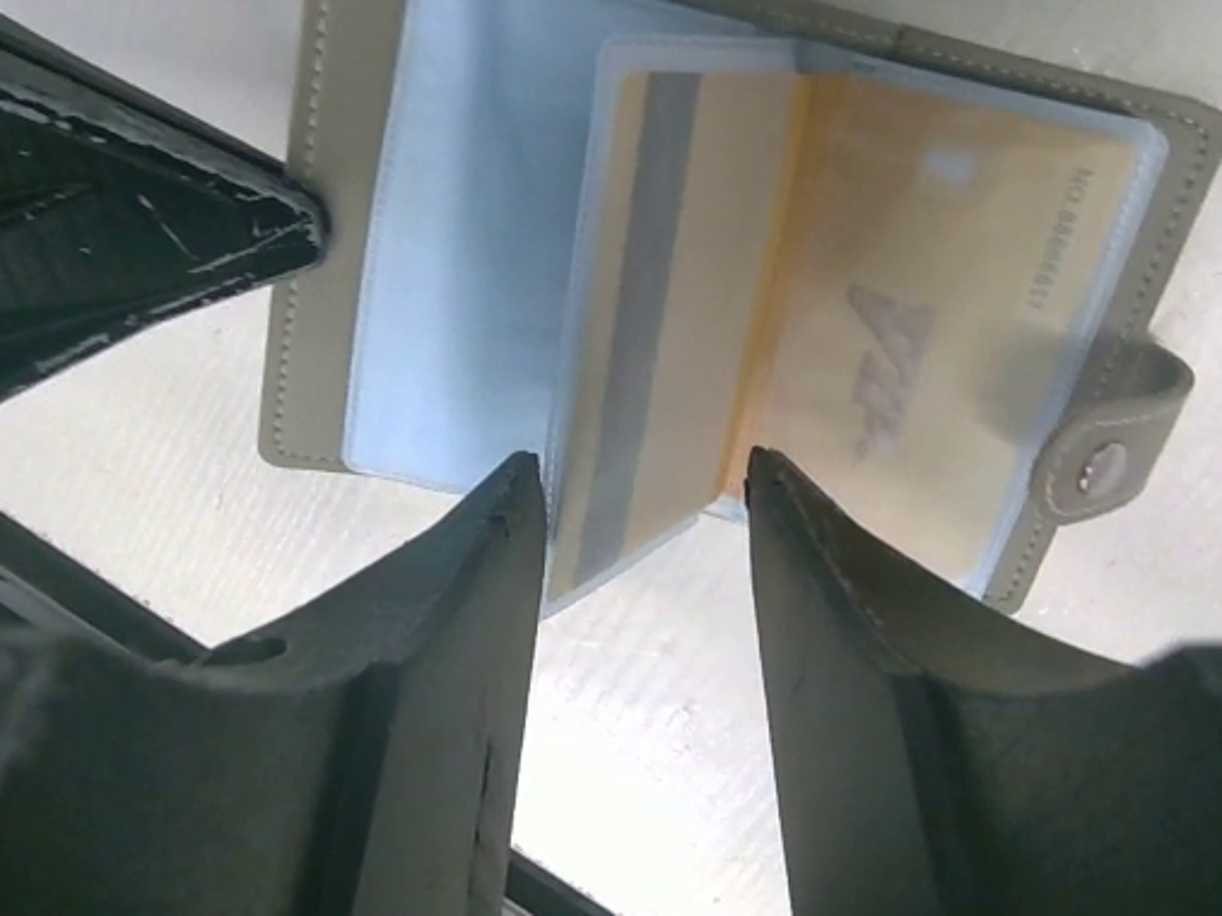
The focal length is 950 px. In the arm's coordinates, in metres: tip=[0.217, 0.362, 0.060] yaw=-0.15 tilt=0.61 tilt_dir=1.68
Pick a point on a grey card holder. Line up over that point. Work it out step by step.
Grey card holder: pixel (420, 365)
Where the gripper would land: (663, 418)
Offset right in the picture: about -0.047 m
Offset up in the picture: about 0.006 m
Picture right, in the arm's axes = (cos(yaw), sin(yaw)) = (cos(-0.15), sin(-0.15)) = (0.989, -0.149)
Picture up, in the arm's axes = (-sin(yaw), cos(yaw)) = (0.149, 0.989)
Move = offset right * picture right + offset up * picture up = -0.047 * (0.989, -0.149) + 0.006 * (0.149, 0.989) = (-0.046, 0.013) m
Goal = tip + move = (0.217, 0.362) + (-0.046, 0.013) = (0.171, 0.375) m
Distance to move = sqrt((-0.046)^2 + 0.013^2) = 0.048 m
Lined up to begin with (within 0.02 m)? 0.048 >= 0.02, so no
